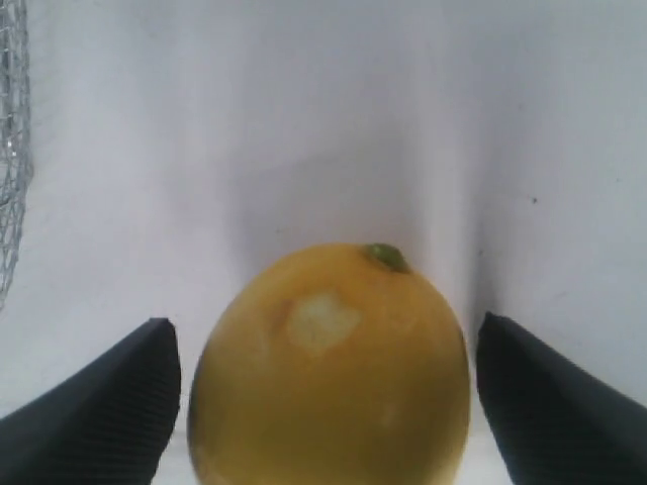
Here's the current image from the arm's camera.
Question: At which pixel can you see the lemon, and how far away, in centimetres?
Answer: (x=329, y=374), 8cm

